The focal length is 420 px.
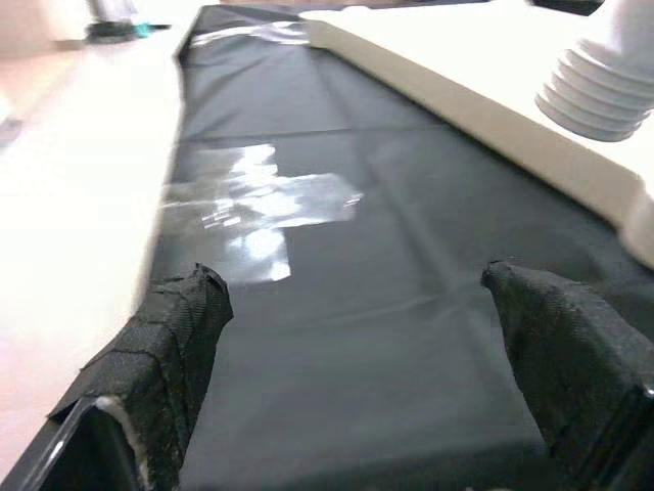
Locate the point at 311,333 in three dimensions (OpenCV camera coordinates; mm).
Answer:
(-8, 36, 175)

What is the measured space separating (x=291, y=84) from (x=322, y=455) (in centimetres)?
37.1

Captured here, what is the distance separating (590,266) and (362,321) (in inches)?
4.94

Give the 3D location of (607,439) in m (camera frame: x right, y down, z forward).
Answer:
(0.043, 0.029, 0.063)

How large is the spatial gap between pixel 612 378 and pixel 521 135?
0.28 m

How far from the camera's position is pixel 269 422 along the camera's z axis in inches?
5.75

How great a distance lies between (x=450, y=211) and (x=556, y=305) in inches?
7.05

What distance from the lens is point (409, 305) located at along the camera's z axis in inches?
7.46

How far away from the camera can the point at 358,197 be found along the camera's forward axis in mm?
259

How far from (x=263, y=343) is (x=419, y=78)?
1.029 ft

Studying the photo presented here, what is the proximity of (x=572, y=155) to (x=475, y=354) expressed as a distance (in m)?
0.18

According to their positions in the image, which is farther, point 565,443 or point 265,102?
point 265,102

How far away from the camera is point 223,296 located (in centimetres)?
9.7

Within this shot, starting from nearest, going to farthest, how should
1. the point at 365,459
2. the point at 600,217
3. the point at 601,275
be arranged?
the point at 365,459, the point at 601,275, the point at 600,217

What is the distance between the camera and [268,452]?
14.1 centimetres

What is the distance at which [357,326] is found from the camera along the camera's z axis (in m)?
0.18

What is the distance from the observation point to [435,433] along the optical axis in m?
0.15

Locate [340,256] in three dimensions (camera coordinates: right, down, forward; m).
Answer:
(0.006, 0.005, 0.215)

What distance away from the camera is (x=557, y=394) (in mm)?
75

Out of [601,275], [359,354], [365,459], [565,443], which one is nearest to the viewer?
[565,443]

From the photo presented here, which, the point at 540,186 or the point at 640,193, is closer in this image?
the point at 640,193

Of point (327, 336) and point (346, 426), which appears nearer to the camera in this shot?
point (346, 426)

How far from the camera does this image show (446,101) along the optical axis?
362 millimetres
